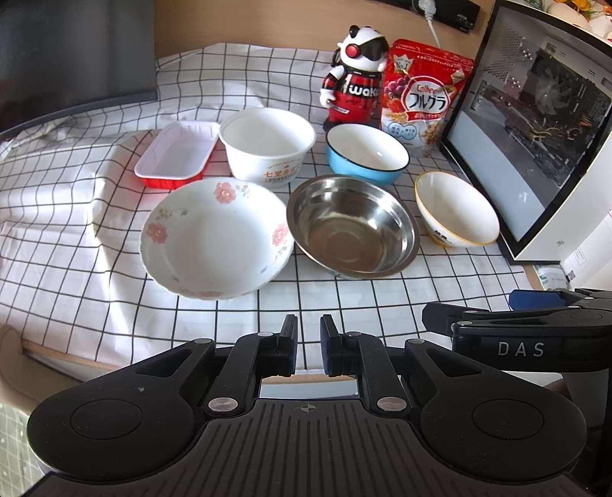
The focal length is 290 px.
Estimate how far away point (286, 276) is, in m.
0.347
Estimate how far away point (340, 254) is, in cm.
38.0
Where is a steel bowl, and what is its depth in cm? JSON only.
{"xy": [352, 231], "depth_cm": 40.7}
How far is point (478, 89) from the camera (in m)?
0.483
